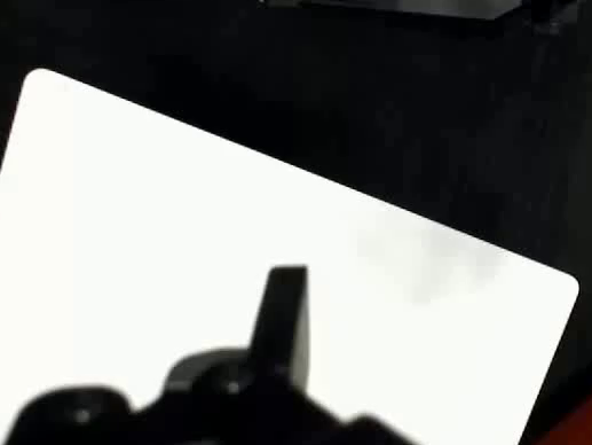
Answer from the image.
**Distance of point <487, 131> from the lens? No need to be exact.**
That's 143 centimeters.

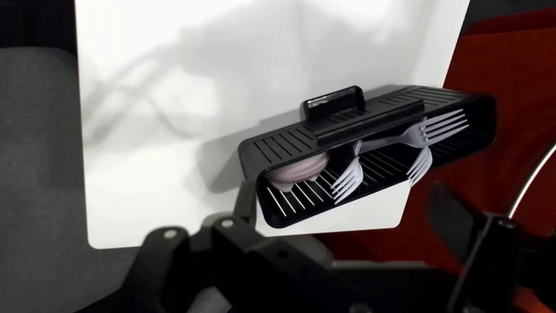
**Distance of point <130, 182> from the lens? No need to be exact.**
That's 36 centimeters.

